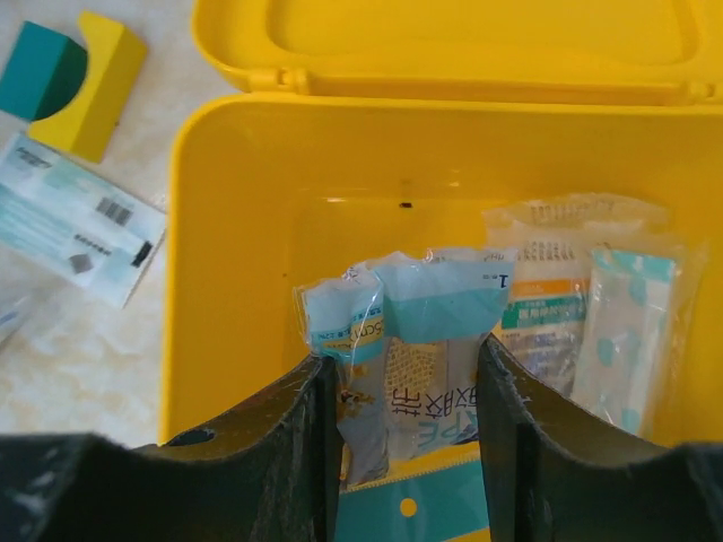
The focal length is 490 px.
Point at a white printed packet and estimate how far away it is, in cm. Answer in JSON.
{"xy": [62, 217], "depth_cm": 27.4}
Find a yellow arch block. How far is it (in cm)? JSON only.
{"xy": [76, 130], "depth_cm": 25.6}
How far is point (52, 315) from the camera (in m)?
0.274
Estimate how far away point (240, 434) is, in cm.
7.4
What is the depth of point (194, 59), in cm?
28.6
